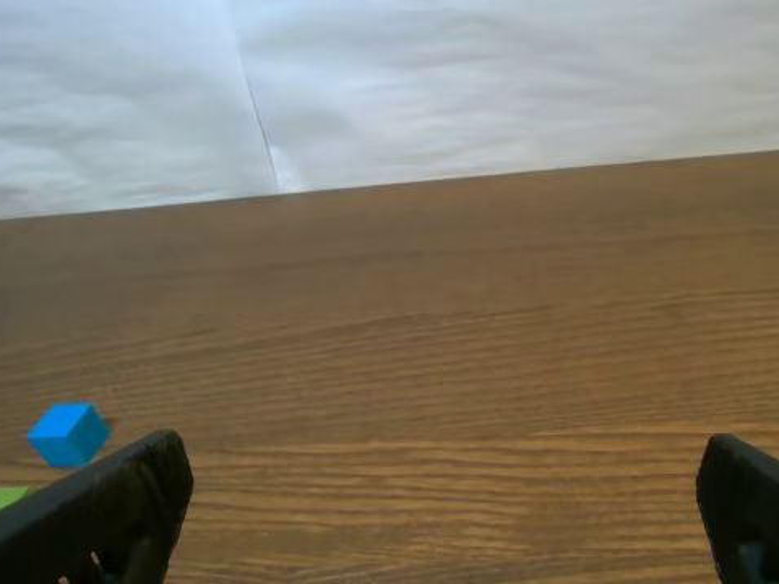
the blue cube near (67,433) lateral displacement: 22.4 centimeters left.
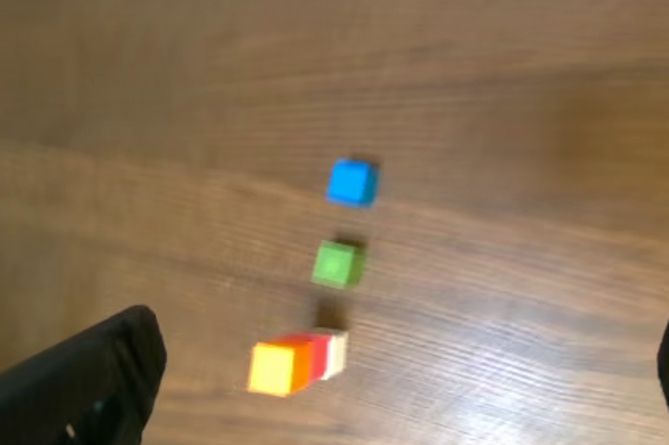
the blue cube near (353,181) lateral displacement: 4.4 centimeters left.
